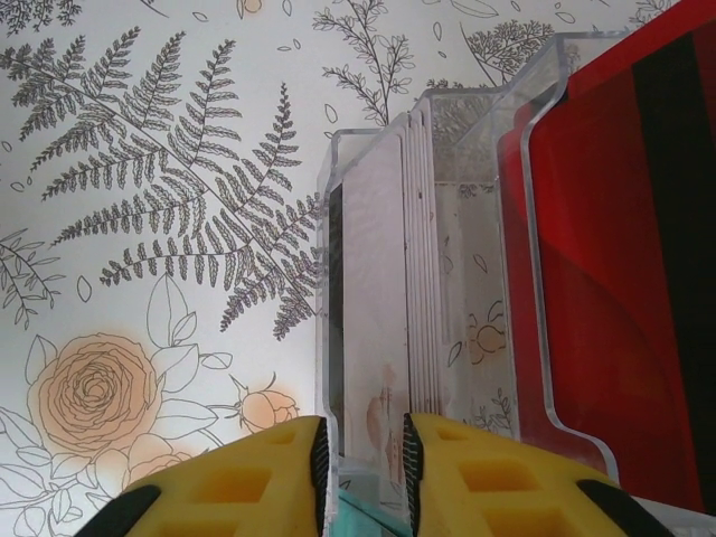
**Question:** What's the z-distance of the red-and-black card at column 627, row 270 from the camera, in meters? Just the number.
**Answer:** 0.087

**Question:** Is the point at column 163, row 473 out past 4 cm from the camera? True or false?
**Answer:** true

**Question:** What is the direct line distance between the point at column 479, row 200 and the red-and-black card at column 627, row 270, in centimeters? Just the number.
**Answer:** 8.3

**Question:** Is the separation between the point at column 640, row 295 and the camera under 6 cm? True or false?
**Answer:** false

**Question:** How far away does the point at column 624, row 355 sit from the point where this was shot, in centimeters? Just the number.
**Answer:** 8.5

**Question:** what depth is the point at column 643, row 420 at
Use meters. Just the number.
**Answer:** 0.081

